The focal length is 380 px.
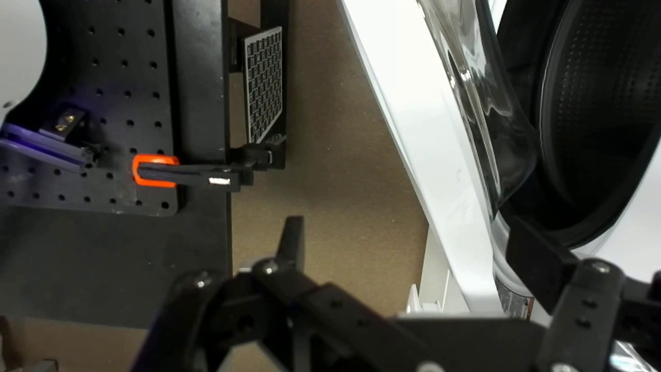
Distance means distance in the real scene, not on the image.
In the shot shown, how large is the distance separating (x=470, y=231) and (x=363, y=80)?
0.789 metres

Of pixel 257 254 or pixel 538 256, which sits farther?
pixel 257 254

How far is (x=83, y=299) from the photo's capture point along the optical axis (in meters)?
0.414

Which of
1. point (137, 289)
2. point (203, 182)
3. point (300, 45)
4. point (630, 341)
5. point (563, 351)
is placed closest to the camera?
point (563, 351)

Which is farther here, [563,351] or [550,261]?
[550,261]

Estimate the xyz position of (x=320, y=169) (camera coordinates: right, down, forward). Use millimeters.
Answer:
(-41, -53, 1125)

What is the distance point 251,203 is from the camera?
3.881ft

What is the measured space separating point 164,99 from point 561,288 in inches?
12.78

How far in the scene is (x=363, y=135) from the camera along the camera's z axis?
1.082 metres

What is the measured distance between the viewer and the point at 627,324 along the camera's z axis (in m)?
0.114

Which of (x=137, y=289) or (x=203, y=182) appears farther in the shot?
(x=137, y=289)

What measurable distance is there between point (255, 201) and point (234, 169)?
86.1cm

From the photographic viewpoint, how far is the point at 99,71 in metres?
0.329

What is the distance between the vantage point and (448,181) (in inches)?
11.75

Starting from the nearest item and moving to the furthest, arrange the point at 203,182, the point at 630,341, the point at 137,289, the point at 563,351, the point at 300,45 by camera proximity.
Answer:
the point at 563,351 → the point at 630,341 → the point at 203,182 → the point at 137,289 → the point at 300,45

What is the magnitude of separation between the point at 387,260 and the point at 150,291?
2.855 feet

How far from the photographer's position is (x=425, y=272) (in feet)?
3.470

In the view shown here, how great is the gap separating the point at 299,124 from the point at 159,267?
2.453 feet

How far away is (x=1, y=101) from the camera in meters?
0.297

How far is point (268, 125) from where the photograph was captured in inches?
32.45

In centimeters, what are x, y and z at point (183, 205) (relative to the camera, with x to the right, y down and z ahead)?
(-14.8, 1.7, 37.0)

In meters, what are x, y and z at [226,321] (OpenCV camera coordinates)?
(-0.031, 0.039, 0.110)

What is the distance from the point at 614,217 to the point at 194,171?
1.156 feet
